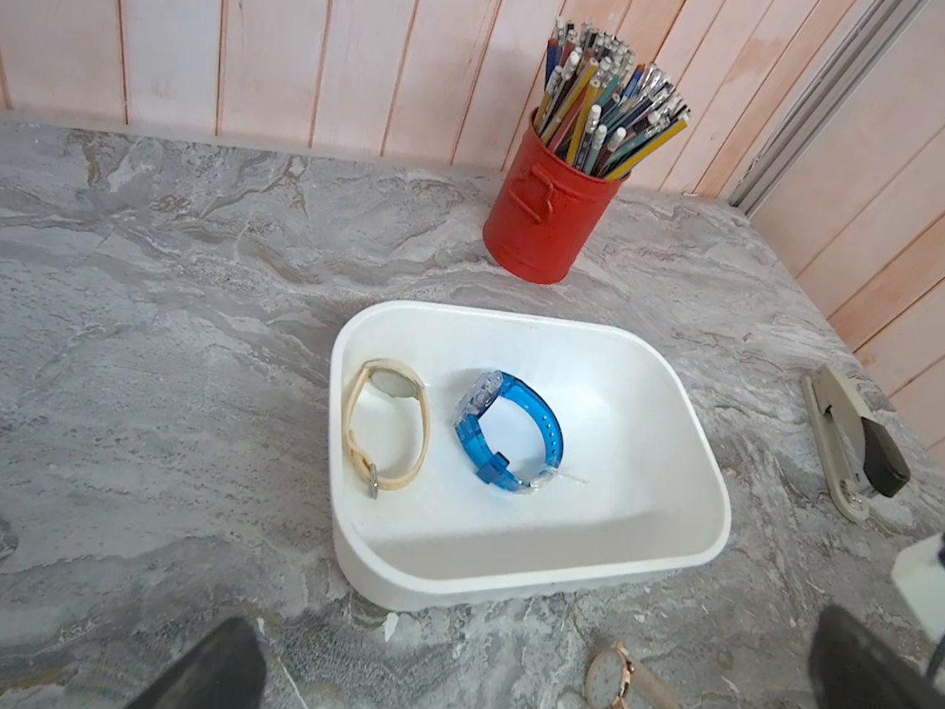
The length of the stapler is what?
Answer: 128 mm
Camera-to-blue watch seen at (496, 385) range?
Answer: 364 mm
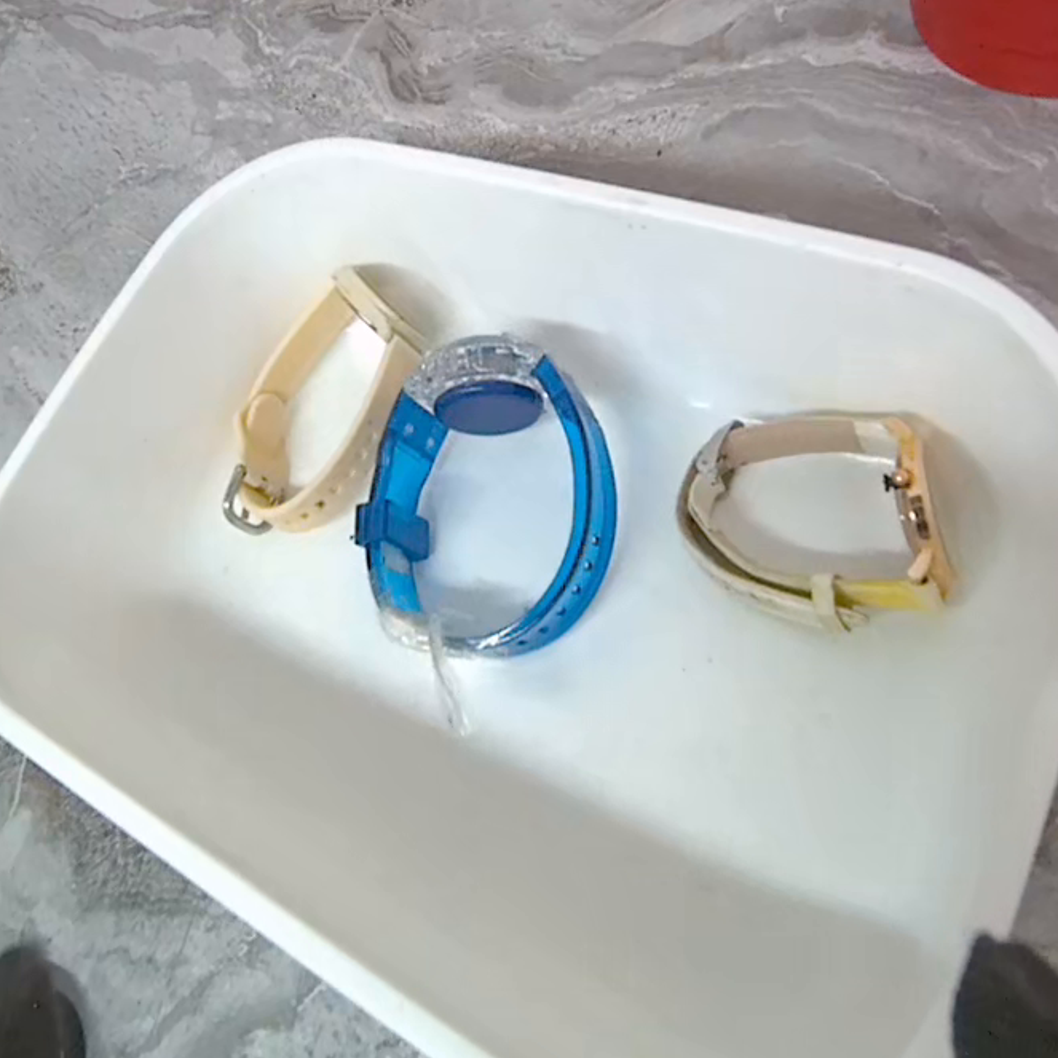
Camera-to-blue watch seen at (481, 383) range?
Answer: 284 mm
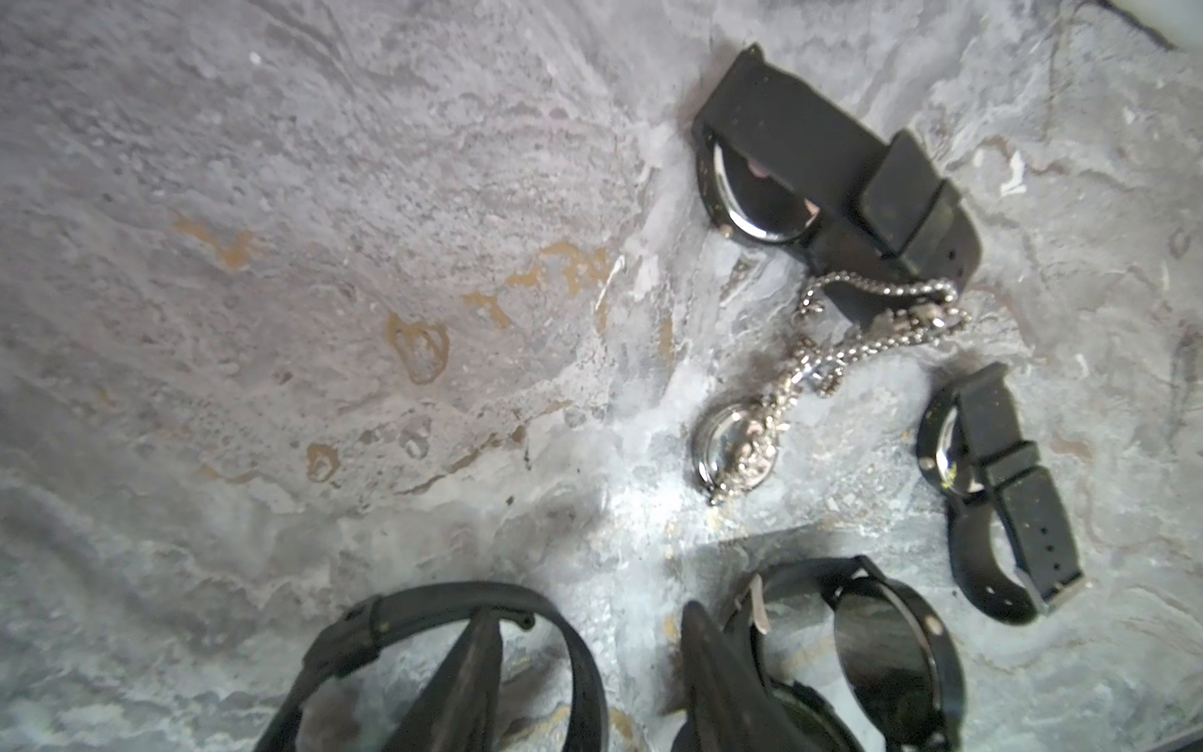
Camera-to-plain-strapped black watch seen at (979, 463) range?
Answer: 141 mm
